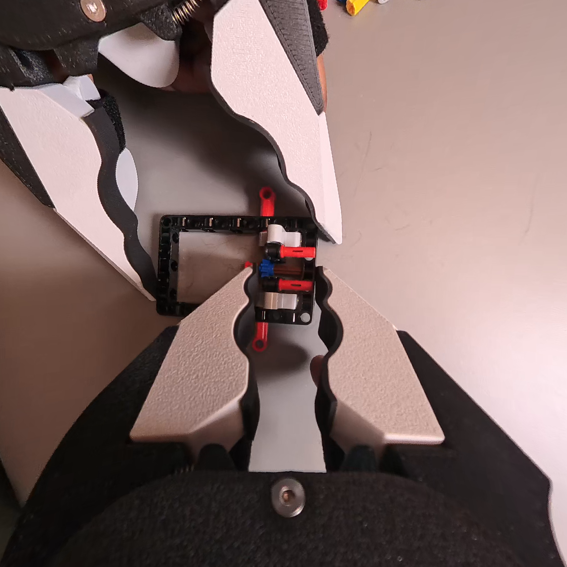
Q: distance between the surface at (211,181) and the surface at (487,119), in centimeters?
=> The distance is about 15.2cm.
Q: distance between the surface at (254,150) and the surface at (440,231), in centimeters?
=> The distance is about 11.3cm.
Q: distance between the surface at (566,165) and the surface at (385,78), in centimeters?
=> The distance is about 10.4cm.
